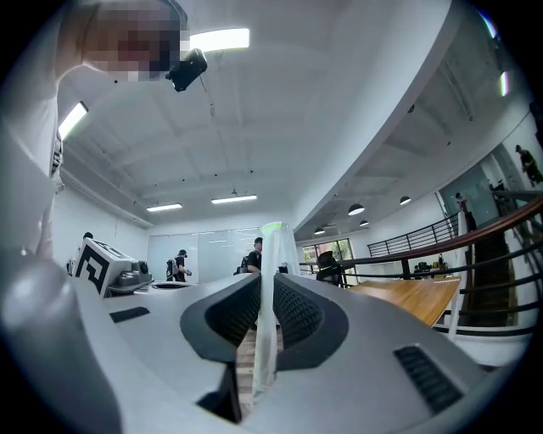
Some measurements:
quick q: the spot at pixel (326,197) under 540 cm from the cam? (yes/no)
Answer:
Yes
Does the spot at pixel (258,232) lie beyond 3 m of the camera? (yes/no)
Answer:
Yes
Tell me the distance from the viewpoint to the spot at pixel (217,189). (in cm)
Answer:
409.3 cm
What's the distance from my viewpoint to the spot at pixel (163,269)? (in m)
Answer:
3.642 m
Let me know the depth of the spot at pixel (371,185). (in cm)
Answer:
503.7 cm
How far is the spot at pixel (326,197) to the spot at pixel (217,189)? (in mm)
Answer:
3395 mm
